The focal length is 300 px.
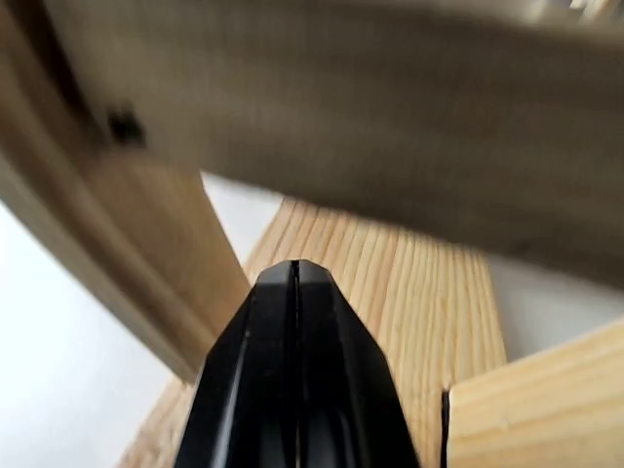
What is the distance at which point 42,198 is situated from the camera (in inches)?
2.46

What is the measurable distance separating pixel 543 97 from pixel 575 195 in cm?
2.1

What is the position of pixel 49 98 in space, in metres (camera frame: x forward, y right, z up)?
(0.060, -0.052, 0.031)

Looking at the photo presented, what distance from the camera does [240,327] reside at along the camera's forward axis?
0.068 m

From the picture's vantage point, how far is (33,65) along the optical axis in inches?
2.24

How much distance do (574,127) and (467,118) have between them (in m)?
0.017

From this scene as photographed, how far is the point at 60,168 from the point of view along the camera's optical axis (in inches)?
2.52

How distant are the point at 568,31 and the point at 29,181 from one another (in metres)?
0.098

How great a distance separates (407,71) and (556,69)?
0.073 feet

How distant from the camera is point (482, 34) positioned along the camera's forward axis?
0.146 feet

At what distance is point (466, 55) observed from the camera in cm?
4.7

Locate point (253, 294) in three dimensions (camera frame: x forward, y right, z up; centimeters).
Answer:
(7.5, -1.3, -1.1)

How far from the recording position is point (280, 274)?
0.081 metres

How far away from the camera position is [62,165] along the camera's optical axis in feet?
0.211

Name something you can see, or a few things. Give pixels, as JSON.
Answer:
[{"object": "board", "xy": [409, 292]}, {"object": "leg", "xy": [116, 244]}]
